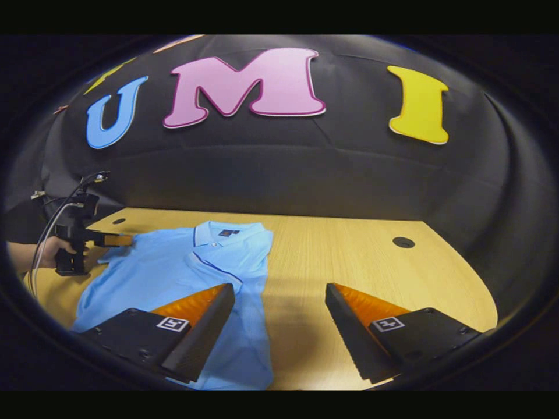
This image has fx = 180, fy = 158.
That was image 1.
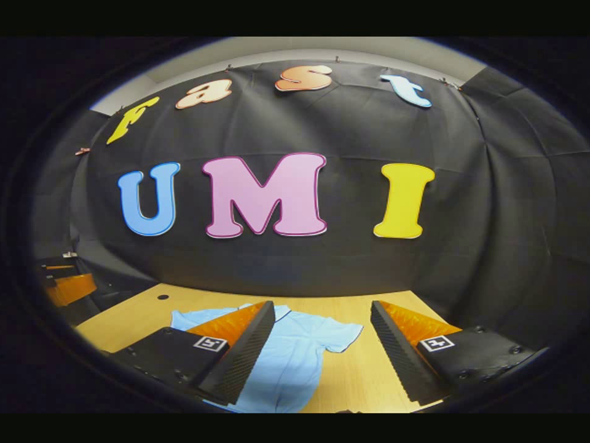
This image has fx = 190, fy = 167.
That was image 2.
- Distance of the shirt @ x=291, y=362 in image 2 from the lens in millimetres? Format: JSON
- {"answer_mm": 316}
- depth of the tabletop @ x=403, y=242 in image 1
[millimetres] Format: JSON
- {"answer_mm": 356}
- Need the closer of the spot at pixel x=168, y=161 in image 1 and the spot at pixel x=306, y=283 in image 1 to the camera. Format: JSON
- {"answer": "spot at pixel x=306, y=283 in image 1"}
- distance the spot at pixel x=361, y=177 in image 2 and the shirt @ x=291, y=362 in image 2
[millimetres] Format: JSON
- {"answer_mm": 611}
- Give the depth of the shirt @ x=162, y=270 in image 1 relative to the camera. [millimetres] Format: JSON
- {"answer_mm": 258}
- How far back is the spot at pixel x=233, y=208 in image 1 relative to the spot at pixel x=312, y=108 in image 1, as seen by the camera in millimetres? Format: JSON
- {"answer_mm": 217}
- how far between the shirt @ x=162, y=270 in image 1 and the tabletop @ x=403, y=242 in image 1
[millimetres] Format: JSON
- {"answer_mm": 551}
